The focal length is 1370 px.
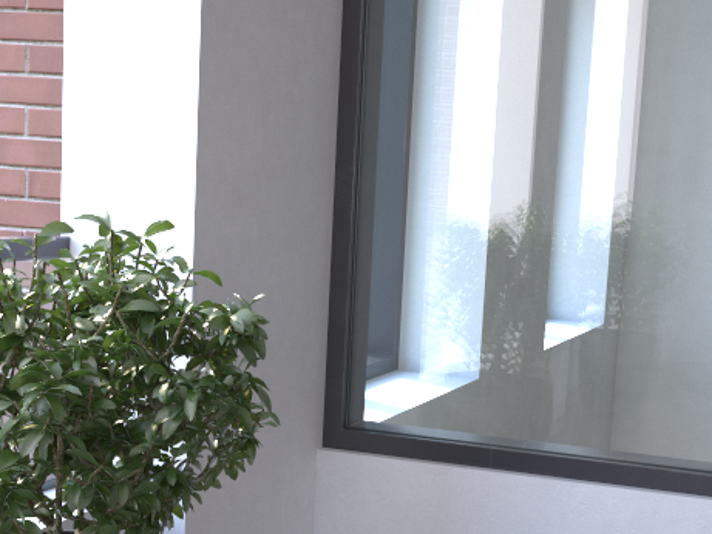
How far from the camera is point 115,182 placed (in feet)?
10.7

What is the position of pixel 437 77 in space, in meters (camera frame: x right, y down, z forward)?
(0.23, -0.52, 3.81)

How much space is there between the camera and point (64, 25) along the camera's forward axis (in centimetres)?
330

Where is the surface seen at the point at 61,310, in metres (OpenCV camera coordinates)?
(-0.56, 0.09, 2.69)

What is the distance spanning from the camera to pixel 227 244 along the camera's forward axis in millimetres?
3351

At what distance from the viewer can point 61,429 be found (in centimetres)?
235

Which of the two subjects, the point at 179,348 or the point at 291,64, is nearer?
the point at 179,348

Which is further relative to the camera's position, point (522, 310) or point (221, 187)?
point (522, 310)

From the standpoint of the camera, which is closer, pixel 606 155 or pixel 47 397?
pixel 47 397

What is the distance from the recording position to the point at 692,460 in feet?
11.7

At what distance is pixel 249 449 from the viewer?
102 inches

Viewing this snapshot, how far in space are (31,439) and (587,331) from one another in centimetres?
180

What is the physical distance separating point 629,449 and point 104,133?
1.58m

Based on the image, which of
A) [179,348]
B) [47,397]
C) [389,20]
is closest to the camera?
[47,397]

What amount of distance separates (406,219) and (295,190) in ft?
1.17

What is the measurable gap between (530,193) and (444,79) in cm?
40

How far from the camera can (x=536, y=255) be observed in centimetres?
372

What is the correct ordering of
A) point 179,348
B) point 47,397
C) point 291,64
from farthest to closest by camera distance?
point 291,64 → point 179,348 → point 47,397

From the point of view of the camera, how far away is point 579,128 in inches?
144

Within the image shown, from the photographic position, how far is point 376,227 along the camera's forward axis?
390 cm

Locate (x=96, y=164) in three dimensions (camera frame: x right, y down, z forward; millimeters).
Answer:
(-596, -233, 3284)

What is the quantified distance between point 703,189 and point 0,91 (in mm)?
1755

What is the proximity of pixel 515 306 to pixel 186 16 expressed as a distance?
120 cm
